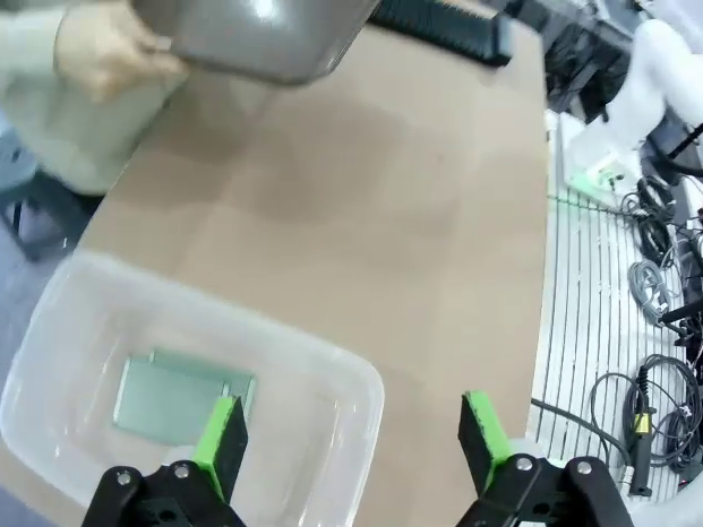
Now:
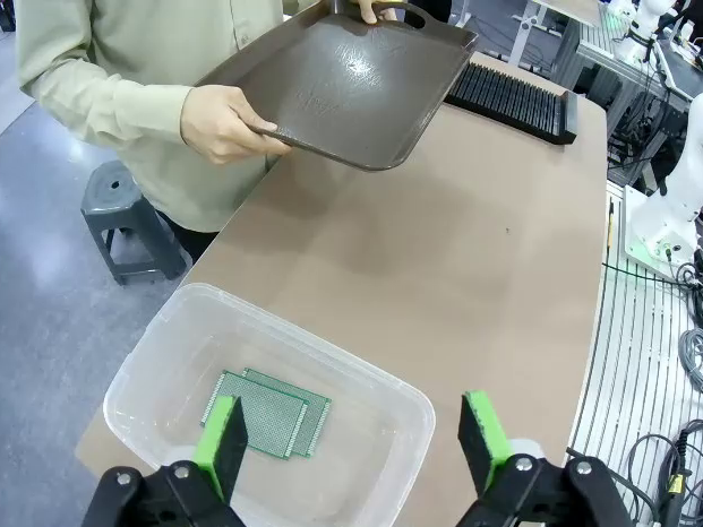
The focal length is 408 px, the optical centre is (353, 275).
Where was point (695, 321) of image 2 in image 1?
[643, 253]
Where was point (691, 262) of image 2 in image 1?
[634, 192]
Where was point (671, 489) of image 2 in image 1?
[638, 429]
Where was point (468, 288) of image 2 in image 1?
[402, 228]
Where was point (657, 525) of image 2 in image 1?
[630, 469]
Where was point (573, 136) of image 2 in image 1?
[507, 58]
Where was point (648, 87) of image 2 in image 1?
[577, 19]
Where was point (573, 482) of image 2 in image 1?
on the gripper
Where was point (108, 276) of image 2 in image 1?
[18, 257]
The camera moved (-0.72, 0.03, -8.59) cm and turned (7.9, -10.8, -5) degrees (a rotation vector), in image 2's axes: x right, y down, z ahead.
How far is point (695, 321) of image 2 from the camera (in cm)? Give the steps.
Same point in image 1: (643, 253)
Lens distortion: too large to triangulate
Estimated depth ≈ 73.3 cm
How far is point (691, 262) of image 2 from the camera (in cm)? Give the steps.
Same point in image 1: (634, 192)
Lens distortion: too large to triangulate
Estimated depth ≈ 78.0 cm
